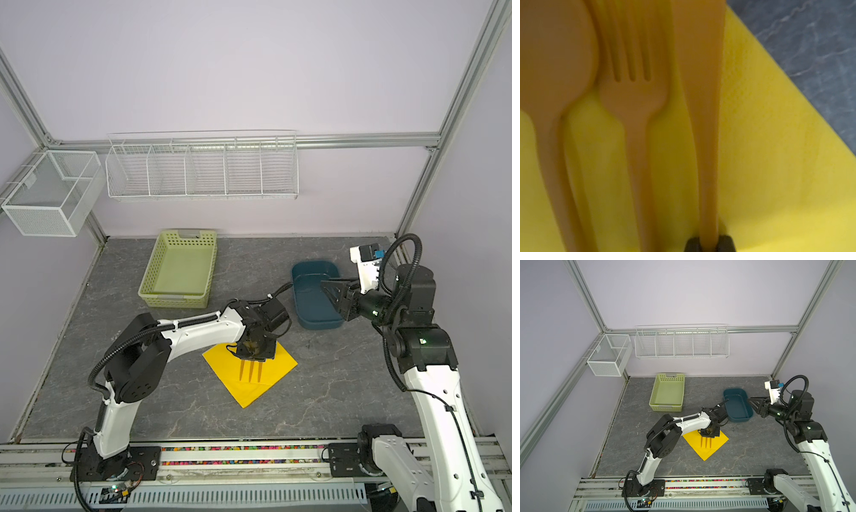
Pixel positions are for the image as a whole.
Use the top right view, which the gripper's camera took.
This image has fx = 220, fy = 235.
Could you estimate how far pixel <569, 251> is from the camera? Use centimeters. 9.2 cm
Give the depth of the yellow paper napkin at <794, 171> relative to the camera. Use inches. 3.5 in
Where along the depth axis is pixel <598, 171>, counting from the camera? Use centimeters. 8.5 cm
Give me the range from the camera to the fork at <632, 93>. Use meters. 0.073 m
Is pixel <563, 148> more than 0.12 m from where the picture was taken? no
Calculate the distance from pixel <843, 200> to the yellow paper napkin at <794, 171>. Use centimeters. 3.0 cm
